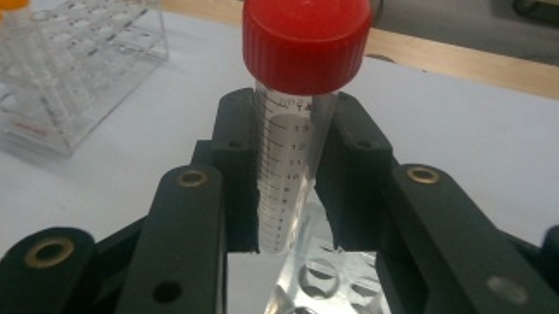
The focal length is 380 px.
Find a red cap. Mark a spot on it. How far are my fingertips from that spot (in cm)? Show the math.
Where the fingertips would meet: at (288, 145), depth ≈ 11.2 cm
Red cap: at (306, 6), depth ≈ 6.4 cm
Ahead = object depth - fingertip depth = 6.4 - 11.2 = -4.8 cm
Right of the fingertips ≈ -0.1 cm
Down from the fingertips ≈ -2.7 cm
Straight-line distance = √(ahead² + right² + down²) = √((-4.8)² + (-0.1)² + (-2.7)²) = 5.5 cm
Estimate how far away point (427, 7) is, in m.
1.94
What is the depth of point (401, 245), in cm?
7.2
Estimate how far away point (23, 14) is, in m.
0.27
